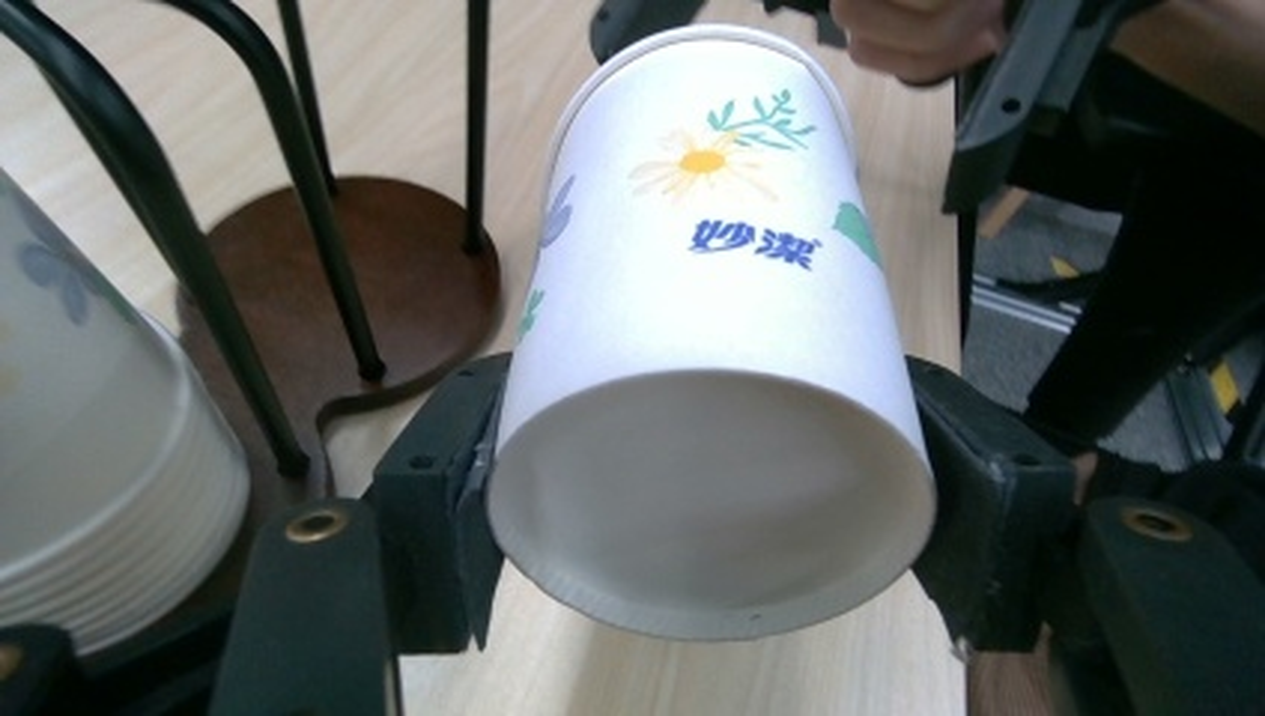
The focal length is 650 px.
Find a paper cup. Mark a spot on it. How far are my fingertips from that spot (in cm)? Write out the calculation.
Where the fingertips would meet: pixel (688, 401), depth: about 11.4 cm
Paper cup: pixel (714, 493), depth: about 6.9 cm
Forward = object depth - fingertip depth = 6.9 - 11.4 = -4.5 cm
Right of the fingertips: about -0.1 cm
Down from the fingertips: about 0.7 cm
Distance = sqrt(forward^2 + right^2 + down^2) = sqrt((-4.5)^2 + (-0.1)^2 + 0.7^2) = 4.6 cm
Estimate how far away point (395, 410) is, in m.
0.211
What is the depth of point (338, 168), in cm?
27.8
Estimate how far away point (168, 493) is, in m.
0.137
